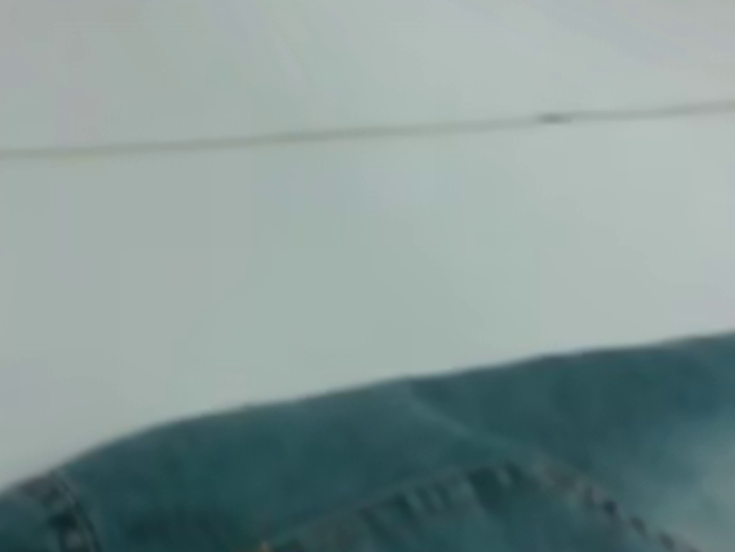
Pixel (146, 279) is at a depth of 42.2 centimeters.
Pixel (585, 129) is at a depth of 60.9 centimeters.
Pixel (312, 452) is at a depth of 37.3 centimeters.
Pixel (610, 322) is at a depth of 49.6 centimeters.
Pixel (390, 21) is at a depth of 62.5 centimeters.
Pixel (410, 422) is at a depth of 39.7 centimeters.
